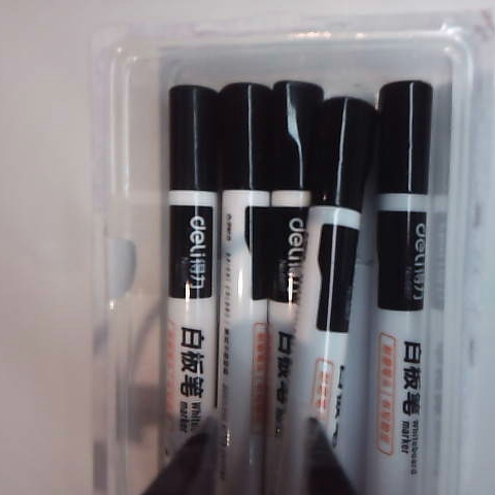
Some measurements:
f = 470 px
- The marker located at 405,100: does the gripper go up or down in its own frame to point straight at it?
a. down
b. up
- b
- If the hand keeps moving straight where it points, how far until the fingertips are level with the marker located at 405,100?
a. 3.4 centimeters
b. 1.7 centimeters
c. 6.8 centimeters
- c
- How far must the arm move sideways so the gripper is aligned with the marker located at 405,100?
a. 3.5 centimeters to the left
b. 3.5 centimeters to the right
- b
